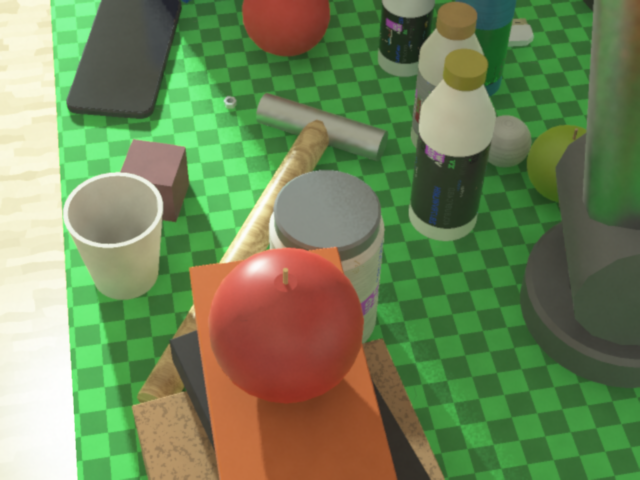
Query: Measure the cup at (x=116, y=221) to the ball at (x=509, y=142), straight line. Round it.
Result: Best guess: 32 cm.
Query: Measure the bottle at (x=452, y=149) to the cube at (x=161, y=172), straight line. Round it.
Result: Best guess: 23 cm.
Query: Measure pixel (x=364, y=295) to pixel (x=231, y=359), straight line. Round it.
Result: Best guess: 22 cm.
